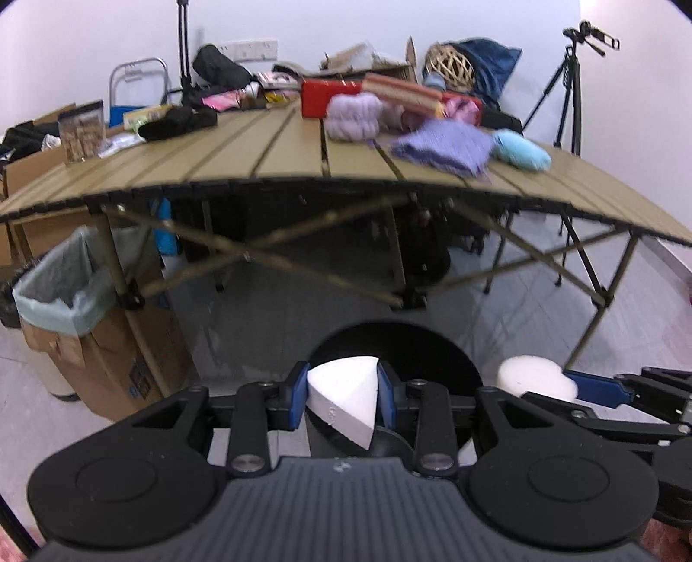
Q: Is the distance from the camera to the spot at pixel (181,138) smaller than the distance from the camera to the spot at pixel (620,324)? Write 1 for yes and 0 for no.
A: 1
Q: How far apart, point to point, are the spot at pixel (608,355) and the spot at pixel (271,214)? In inches, please. Round it.
A: about 54 in
Q: depth of the spot at pixel (381,29)
In inches, please. Round it.
A: about 38 in
Q: ok so the spot at pixel (608,355) and the spot at pixel (271,214), which one is further away from the camera in this shot
A: the spot at pixel (271,214)
Q: Quick one: depth of the spot at pixel (203,375)? In inches, please. Round it.
A: about 26 in
Q: Give me the range from the camera to the spot at pixel (562,347). In inches, please. Round it.
A: about 31 in
Q: Give me the direct distance from the spot at pixel (562,347) to the spot at pixel (203,375). In inches, please. Round it.
A: about 38 in
Q: What is the true 3D distance from the spot at pixel (620,324) to the spot at pixel (181,138)? In inches, please. Round it.
A: about 55 in
